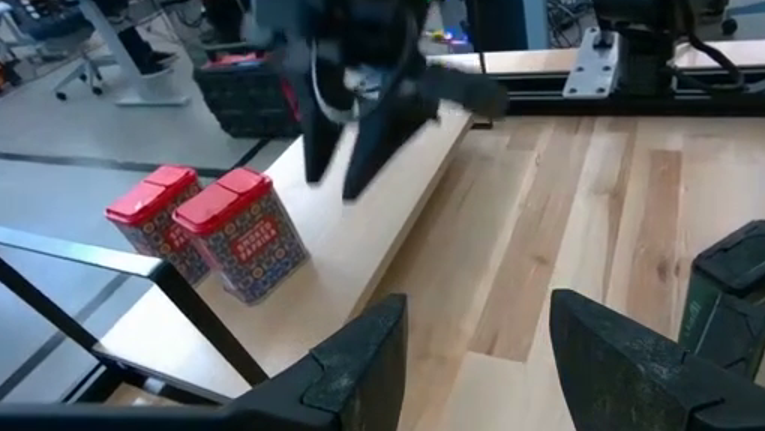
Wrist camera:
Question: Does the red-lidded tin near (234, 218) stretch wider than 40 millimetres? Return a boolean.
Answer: true

